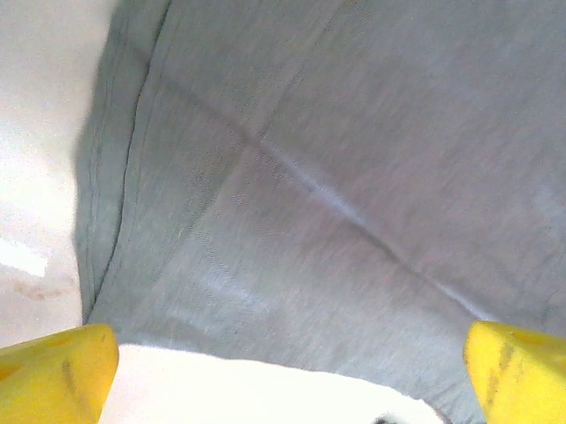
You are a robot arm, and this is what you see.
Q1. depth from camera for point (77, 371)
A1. Point (77, 371) has a depth from the camera of 7.9 cm.

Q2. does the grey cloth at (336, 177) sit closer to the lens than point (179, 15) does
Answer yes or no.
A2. no

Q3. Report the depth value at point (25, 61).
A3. In camera coordinates, point (25, 61) has a depth of 12.5 cm.

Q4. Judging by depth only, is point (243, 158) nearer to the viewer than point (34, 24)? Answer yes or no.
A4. no

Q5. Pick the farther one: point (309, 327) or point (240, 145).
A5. When point (309, 327) and point (240, 145) are compared by camera distance, the farther is point (309, 327).

